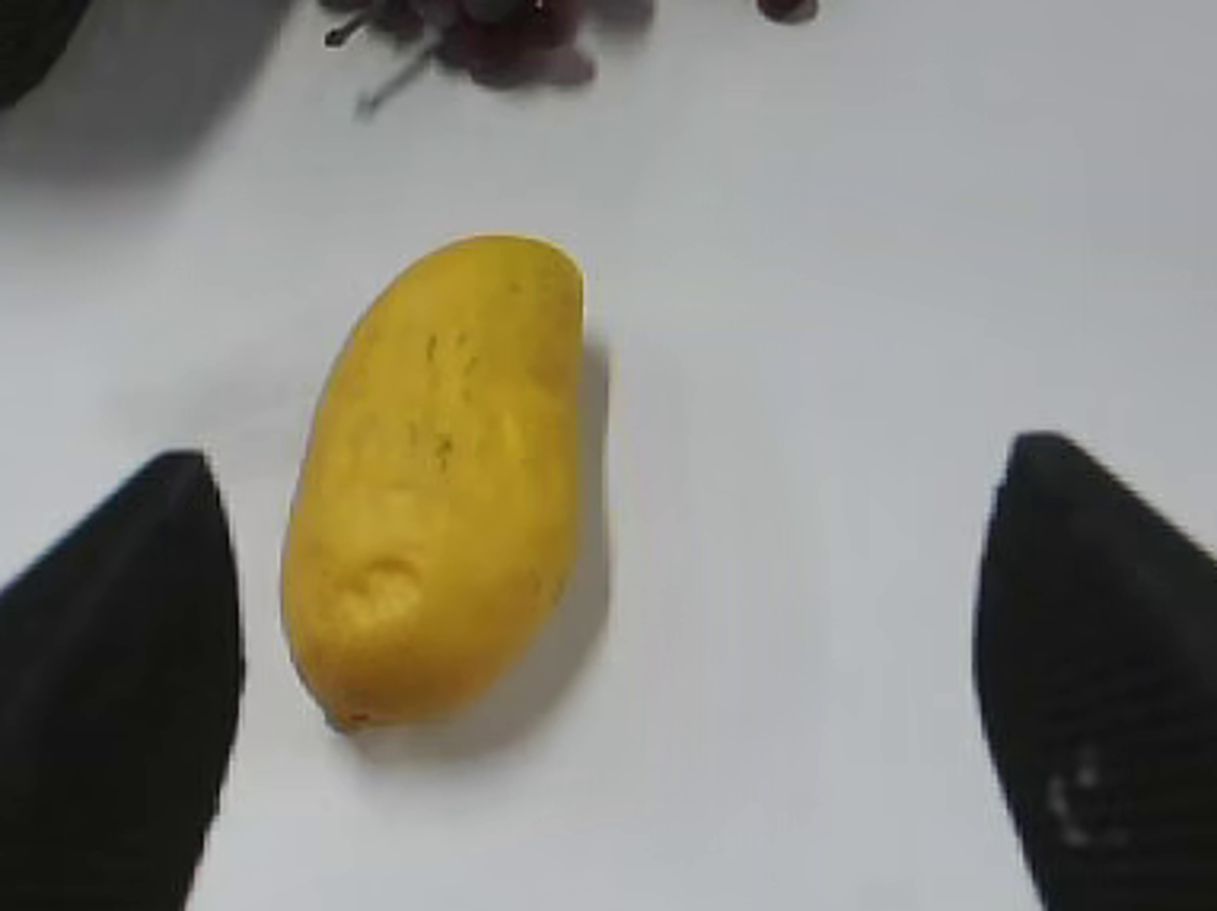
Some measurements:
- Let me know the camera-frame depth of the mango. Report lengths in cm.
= 32.5
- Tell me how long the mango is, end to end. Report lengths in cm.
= 10.8
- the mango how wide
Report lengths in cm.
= 6.1
